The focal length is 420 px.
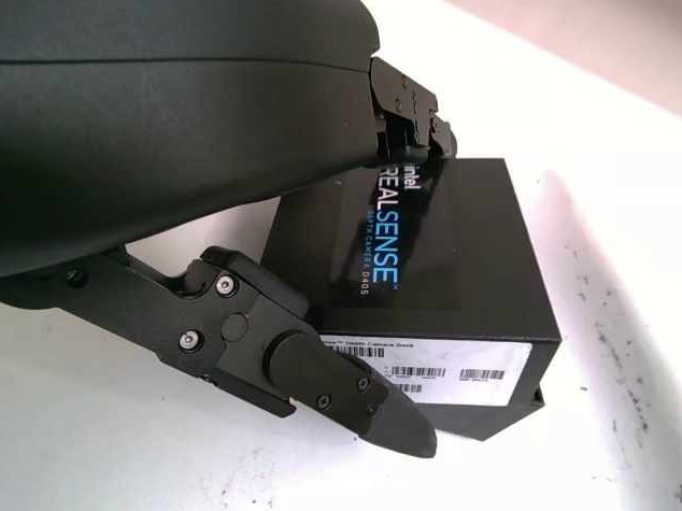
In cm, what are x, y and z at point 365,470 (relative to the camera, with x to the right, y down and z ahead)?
(0.9, 7.9, 15.4)

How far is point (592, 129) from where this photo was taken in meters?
0.490

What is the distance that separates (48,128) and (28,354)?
125 millimetres

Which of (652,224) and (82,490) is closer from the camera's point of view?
(82,490)

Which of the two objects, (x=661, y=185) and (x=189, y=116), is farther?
(x=661, y=185)

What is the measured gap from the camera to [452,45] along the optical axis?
1.619ft

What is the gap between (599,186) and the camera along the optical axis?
1.305 feet

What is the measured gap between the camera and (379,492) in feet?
0.496

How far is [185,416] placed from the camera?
14.3 centimetres

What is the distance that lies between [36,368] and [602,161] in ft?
1.643

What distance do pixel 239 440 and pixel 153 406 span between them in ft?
0.102

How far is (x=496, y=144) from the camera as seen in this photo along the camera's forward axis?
37.2cm

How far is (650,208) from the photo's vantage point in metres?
0.413

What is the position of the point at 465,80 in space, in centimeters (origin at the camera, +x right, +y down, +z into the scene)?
(13.1, -18.4, 44.0)

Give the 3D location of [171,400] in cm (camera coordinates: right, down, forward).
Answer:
(-5.8, 5.0, 14.5)

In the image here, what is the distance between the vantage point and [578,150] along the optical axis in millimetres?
436

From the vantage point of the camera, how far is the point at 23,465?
12.0cm

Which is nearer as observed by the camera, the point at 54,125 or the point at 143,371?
the point at 54,125

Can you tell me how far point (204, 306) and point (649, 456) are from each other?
241mm

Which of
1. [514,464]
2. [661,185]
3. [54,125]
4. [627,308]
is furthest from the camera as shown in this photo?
[661,185]

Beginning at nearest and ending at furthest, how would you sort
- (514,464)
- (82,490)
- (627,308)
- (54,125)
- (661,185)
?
(54,125) < (82,490) < (514,464) < (627,308) < (661,185)

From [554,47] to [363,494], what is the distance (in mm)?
688

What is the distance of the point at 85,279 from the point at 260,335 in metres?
0.034
